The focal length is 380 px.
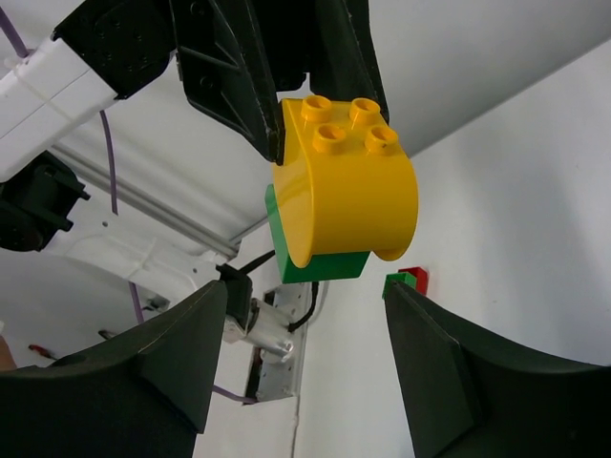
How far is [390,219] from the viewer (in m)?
0.10

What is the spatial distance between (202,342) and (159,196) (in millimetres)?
864

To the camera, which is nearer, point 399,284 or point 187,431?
point 187,431

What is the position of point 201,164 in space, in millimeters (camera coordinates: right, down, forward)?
(-238, -149, 807)

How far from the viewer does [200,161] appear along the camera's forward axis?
803 mm

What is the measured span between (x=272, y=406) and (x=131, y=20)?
499 mm

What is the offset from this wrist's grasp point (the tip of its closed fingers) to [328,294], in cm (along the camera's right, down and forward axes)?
(2.8, 7.3, 43.9)

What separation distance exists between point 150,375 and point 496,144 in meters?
0.51

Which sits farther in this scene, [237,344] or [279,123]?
[237,344]

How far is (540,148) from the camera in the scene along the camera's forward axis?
17.06 inches

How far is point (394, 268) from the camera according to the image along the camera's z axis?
0.51 m

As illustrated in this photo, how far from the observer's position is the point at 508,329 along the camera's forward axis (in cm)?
35.9

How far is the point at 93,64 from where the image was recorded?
253 millimetres

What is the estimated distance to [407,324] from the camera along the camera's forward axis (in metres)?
0.12

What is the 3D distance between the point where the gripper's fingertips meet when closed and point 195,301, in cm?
4.6

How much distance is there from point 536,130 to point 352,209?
0.45 m

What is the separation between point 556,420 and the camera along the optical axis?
0.05m

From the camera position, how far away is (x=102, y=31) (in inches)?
9.28

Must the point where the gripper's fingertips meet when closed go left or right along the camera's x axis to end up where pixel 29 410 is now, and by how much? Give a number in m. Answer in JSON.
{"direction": "left", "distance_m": 0.034}

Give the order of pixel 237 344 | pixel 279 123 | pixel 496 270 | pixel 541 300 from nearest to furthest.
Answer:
pixel 279 123 → pixel 541 300 → pixel 496 270 → pixel 237 344

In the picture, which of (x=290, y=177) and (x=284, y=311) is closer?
(x=290, y=177)

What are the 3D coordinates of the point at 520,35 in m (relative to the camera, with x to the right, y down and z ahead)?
(0.299, -0.285, 0.534)

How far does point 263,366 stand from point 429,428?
54.2 cm

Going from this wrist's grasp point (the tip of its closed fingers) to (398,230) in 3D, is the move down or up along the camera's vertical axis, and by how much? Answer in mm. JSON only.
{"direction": "up", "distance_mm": 22}

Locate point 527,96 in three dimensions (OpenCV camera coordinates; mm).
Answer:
(282, -180, 488)

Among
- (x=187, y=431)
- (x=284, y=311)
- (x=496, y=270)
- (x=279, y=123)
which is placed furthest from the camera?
(x=284, y=311)

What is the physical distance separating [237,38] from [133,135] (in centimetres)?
72.9
